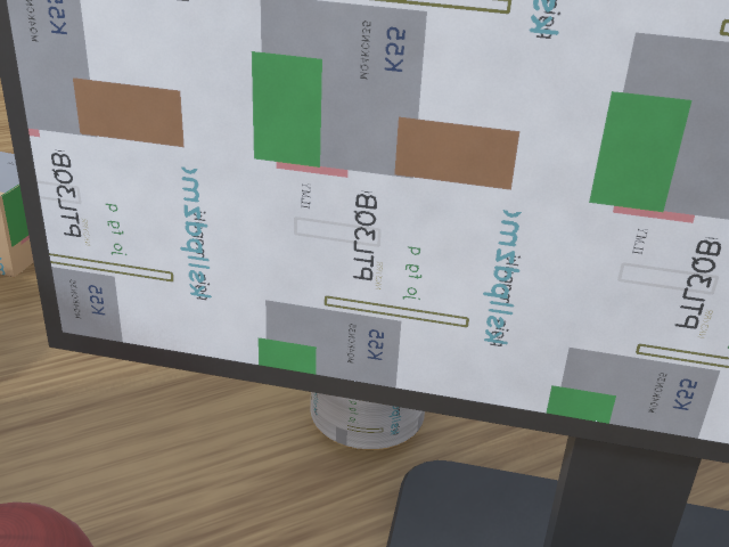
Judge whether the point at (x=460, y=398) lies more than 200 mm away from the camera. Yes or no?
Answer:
Yes.
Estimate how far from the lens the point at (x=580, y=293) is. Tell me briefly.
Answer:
About 342 mm.
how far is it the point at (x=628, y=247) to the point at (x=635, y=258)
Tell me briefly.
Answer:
I'd say 5 mm.
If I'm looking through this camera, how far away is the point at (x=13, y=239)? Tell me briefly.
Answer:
Around 673 mm.
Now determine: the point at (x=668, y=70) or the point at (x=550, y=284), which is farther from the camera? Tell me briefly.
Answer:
The point at (x=550, y=284) is farther.
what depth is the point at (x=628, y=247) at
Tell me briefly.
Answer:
The depth is 328 mm.
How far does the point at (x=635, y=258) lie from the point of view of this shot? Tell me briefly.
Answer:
Somewhere near 329 mm.
